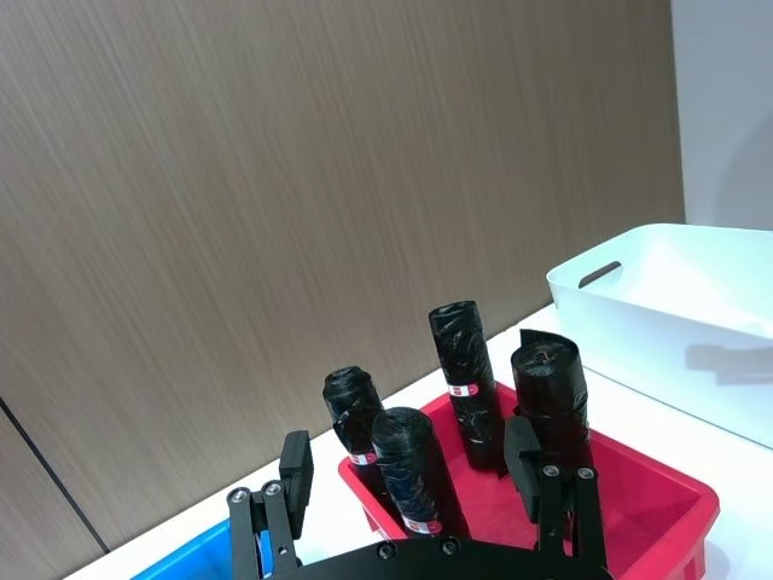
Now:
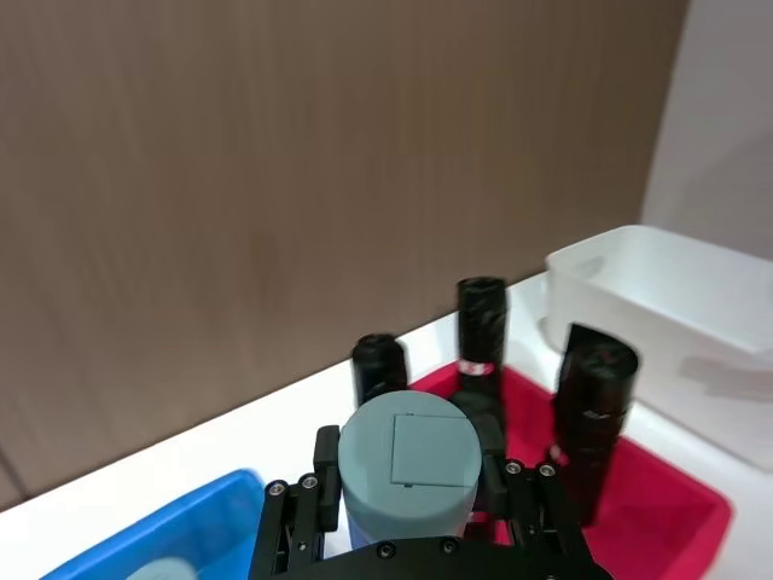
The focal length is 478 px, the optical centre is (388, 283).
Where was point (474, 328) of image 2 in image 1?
[446, 350]
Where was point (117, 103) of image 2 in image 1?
[130, 215]
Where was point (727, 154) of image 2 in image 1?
[754, 129]
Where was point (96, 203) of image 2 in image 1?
[126, 295]
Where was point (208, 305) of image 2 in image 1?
[233, 367]
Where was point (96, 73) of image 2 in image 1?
[111, 196]
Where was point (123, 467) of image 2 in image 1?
[181, 519]
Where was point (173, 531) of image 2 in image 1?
[194, 563]
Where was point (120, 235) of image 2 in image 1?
[149, 317]
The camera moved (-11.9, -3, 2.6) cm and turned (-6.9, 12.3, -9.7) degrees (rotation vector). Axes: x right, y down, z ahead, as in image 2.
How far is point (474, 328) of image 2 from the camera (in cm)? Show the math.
In image 1: (446, 350)
Lens distortion: small
Corrected for the turn = (446, 350) rotated by (6.9, -12.3, 9.7) degrees = (336, 292)
Disparity in x = 336 − 474 = -138 px
Pixels from centre = 336 − 388 = -52 px
Depth = (focal length × move right − pixels from centre × move ahead) ÷ disparity = (478 × (-11.9) − (-52) × 2.6) ÷ (-138) = (-5688.2 − (-135.2)) ÷ (-138) = -5553 ÷ (-138) = 40.2 cm
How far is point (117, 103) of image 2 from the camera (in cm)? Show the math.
In image 1: (130, 215)
Lens distortion: small
Corrected for the turn = (130, 215) rotated by (6.9, -12.3, 9.7) degrees = (-10, 78)
Disparity in x = -10 − 117 = -127 px
Pixels from centre = -10 − 388 = -398 px
Depth = (focal length × move right − pixels from centre × move ahead) ÷ disparity = (478 × (-11.9) − (-398) × 2.6) ÷ (-127) = (-5688.2 − (-1034.8)) ÷ (-127) = -4653.4 ÷ (-127) = 36.6 cm
